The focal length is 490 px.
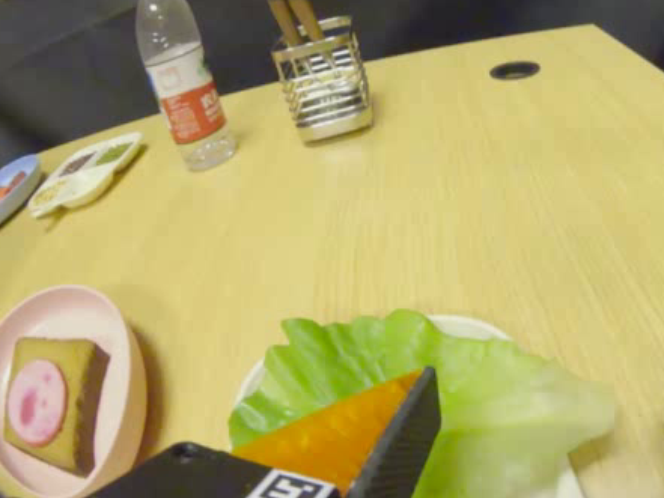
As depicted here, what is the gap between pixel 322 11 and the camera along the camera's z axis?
0.733 meters

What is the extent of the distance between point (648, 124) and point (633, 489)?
31.2 centimetres

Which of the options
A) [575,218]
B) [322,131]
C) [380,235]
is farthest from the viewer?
[322,131]

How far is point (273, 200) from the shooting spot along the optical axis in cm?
40.9

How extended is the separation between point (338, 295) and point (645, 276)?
0.171 m

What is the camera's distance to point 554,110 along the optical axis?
1.205 feet

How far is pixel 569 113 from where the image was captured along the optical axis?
1.169 ft

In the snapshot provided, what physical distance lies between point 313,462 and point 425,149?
0.333 m

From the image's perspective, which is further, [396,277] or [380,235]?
[380,235]

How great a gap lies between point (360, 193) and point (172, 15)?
10.94 inches

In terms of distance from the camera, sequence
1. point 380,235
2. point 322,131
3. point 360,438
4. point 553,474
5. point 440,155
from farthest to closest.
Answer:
point 322,131 > point 440,155 > point 380,235 > point 553,474 > point 360,438

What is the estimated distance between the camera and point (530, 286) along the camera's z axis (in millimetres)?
233

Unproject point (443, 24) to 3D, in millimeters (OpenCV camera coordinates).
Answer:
(161, -426, 717)

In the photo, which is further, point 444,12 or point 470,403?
point 444,12

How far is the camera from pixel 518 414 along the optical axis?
15.7 centimetres

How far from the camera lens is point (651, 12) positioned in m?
0.600

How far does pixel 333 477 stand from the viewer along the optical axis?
103 millimetres

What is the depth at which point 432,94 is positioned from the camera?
1.580 ft

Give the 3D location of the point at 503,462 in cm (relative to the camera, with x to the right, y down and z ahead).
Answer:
(4.8, 8.7, 14.7)

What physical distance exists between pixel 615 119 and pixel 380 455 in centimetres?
34.9

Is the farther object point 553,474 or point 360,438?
point 553,474

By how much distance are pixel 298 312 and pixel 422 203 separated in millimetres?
124

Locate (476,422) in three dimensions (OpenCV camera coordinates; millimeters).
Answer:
(45, 73, 162)
